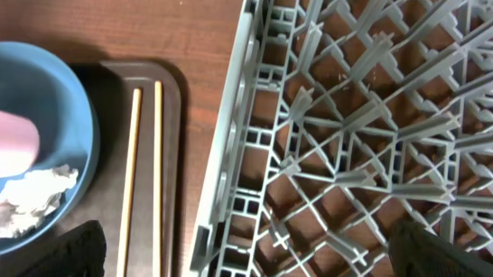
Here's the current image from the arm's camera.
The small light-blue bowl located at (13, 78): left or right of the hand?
left

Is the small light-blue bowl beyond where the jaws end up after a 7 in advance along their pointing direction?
yep

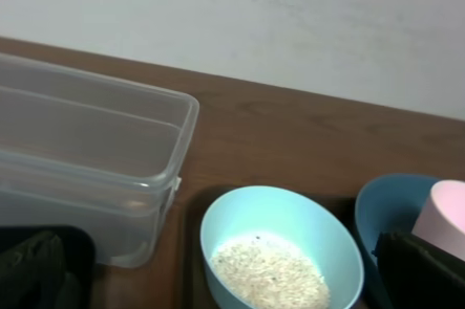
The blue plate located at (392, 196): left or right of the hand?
right

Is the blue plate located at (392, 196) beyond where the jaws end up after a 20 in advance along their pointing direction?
nope

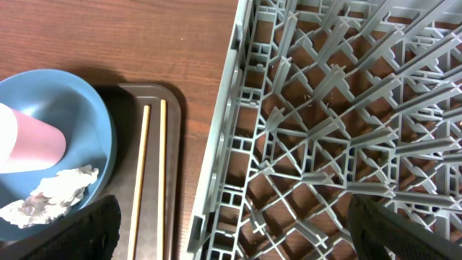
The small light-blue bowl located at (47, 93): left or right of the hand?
left

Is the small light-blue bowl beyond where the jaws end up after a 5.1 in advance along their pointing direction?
yep

